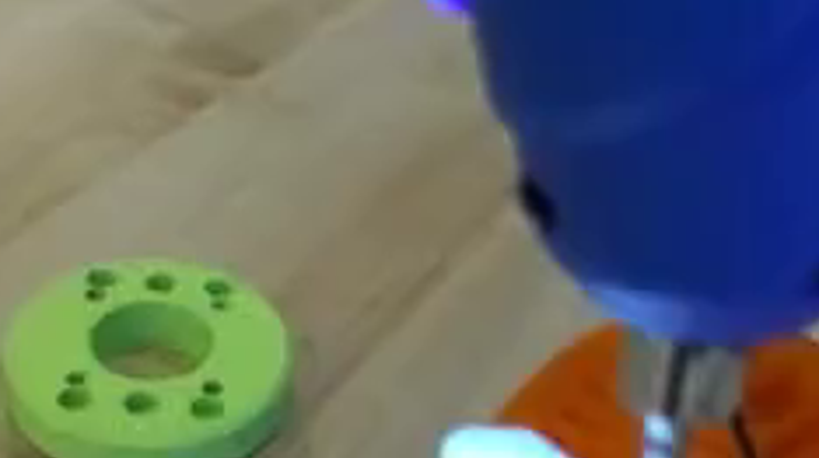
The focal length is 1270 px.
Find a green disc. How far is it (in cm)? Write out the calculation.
Position in the image: (148, 347)
Edges: (1, 370), (292, 370)
Size in pixels = 292 − 1 = 291 px
Physical size ≈ 8.7 cm
Depth = focal length × physical size ÷ size in pixels = 1270 × 8.7 ÷ 291 = 38.0 cm
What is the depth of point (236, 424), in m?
0.375
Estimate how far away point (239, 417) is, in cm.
37.7
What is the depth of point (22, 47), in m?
0.574
